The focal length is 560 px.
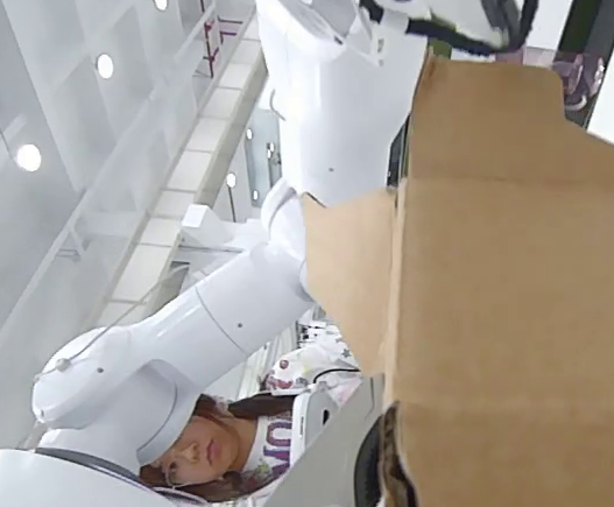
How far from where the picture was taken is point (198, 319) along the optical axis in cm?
57.5

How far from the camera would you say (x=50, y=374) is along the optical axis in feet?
1.91

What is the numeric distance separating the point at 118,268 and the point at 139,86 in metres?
2.03

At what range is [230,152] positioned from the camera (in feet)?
23.16

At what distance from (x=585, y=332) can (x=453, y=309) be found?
0.061ft

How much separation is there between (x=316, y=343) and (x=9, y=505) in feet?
2.50

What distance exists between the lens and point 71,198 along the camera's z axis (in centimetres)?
609.5

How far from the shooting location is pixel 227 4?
299.86 inches

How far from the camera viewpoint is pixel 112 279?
643.8 cm

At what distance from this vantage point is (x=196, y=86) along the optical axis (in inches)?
295.36

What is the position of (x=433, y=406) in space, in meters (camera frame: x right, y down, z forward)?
(0.014, 0.017, 0.060)

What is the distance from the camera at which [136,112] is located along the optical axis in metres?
6.91

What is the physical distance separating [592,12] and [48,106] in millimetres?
5543

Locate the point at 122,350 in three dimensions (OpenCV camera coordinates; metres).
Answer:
(-0.182, 0.093, 0.575)

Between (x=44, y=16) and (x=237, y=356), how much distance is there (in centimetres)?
585.2

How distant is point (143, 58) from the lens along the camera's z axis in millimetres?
6978

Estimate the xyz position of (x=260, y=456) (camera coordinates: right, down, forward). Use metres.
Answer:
(-0.097, 0.364, 1.008)

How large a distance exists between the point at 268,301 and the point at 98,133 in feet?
20.83
